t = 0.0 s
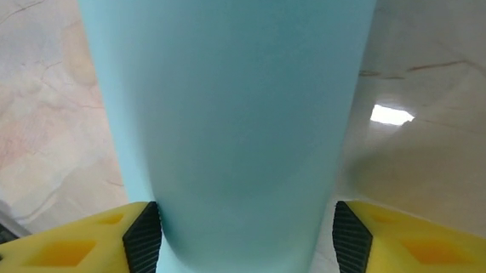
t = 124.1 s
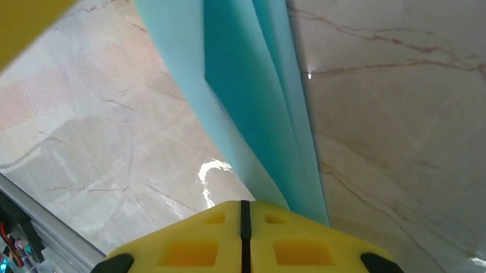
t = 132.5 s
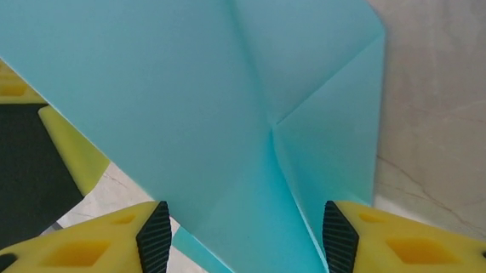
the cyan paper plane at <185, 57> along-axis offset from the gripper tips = 30 millimetres.
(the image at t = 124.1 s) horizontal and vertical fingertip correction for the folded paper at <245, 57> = Left by 1 millimetre, then up by 46 millimetres.
